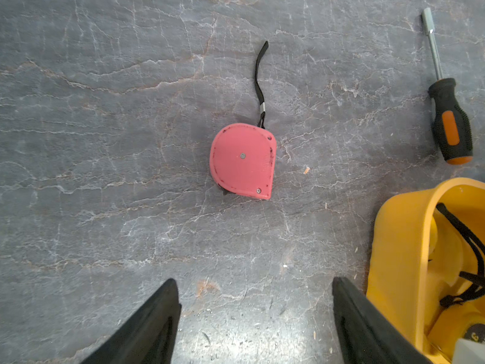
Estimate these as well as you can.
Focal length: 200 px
[request] The screwdriver sideways from the fingers: how far?
[reply] Right 0.22 meters.
[request] What advance is still needed to bring the fingertips level with the screwdriver?
[reply] 0.17 meters.
[request] What movement along the gripper's own three axes takes its tips to the black strap at (265, 46)?
[reply] Right 0.01 meters, up 0.11 meters and forward 0.18 meters.
